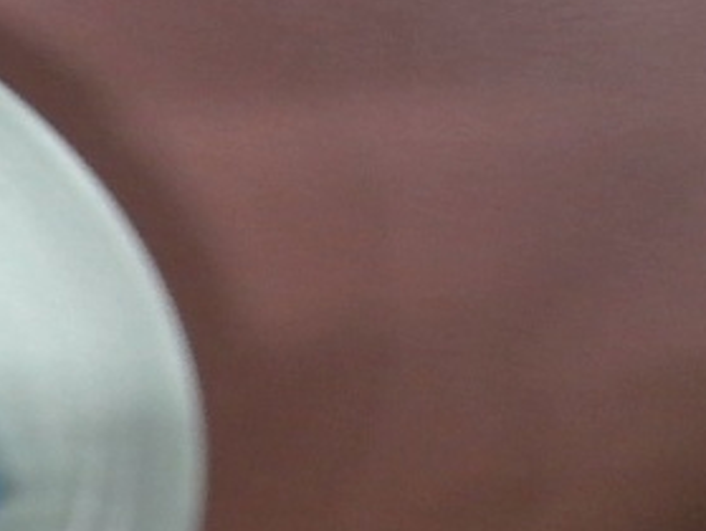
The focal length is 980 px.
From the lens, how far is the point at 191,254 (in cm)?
20.9

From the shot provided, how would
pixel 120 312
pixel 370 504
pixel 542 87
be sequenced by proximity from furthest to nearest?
pixel 370 504, pixel 542 87, pixel 120 312

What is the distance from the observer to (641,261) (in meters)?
0.24

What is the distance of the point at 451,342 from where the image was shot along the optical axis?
232 millimetres

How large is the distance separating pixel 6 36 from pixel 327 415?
0.11m

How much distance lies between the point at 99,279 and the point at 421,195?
0.237 feet

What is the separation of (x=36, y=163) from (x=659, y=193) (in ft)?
0.45

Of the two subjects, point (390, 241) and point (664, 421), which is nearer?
point (390, 241)

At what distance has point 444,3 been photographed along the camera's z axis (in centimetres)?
20.8

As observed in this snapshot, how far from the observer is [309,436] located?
230 millimetres

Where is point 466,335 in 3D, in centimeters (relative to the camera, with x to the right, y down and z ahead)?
(2.6, 1.6, 23.3)

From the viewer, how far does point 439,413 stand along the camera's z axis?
237 mm

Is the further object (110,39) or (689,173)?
(689,173)

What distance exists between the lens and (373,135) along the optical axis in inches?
8.35

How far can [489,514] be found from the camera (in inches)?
9.87

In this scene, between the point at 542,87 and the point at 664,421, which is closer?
the point at 542,87

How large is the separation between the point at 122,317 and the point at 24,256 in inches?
0.97

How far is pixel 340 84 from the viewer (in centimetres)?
20.7

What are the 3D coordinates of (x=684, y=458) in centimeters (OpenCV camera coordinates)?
(8.4, 5.0, 26.2)

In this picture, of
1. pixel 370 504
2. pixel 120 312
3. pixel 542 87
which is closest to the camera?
pixel 120 312

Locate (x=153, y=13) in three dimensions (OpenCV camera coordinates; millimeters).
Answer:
(-39, -48, 192)

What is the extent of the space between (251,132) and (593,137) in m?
0.07

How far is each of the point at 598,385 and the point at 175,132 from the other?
120 mm
